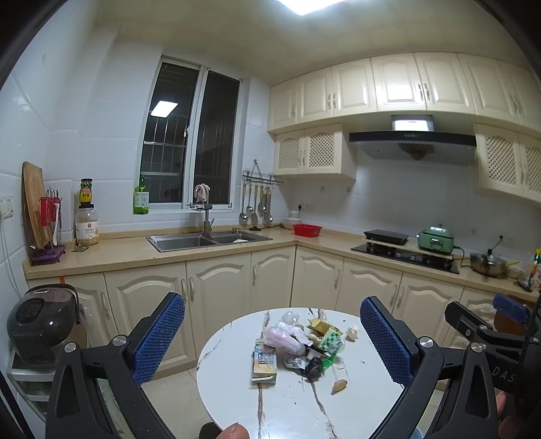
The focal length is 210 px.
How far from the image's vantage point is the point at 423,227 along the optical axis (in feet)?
4.367

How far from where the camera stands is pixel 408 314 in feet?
3.322

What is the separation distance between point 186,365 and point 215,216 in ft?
3.796

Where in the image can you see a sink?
(206, 239)

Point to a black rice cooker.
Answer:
(39, 324)

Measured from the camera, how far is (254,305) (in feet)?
4.557

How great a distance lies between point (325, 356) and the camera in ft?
1.503

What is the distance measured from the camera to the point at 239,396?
33.3 cm

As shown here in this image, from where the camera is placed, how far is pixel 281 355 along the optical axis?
18.63 inches

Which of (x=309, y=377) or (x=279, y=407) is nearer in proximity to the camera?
(x=279, y=407)

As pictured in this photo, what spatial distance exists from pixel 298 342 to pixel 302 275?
43.83 inches

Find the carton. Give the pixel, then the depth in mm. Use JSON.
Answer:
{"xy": [264, 363], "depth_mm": 426}

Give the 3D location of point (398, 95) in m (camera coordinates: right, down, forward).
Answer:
(0.898, -0.986, 1.027)

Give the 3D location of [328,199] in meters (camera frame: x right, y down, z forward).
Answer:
(0.554, -0.357, 1.927)

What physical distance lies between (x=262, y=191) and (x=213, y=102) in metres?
0.944

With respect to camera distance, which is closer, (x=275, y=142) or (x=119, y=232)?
(x=119, y=232)

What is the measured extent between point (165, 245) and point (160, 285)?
0.897ft

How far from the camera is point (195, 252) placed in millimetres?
1032

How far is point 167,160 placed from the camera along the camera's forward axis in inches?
54.30

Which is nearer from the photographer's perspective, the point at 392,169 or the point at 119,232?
the point at 119,232
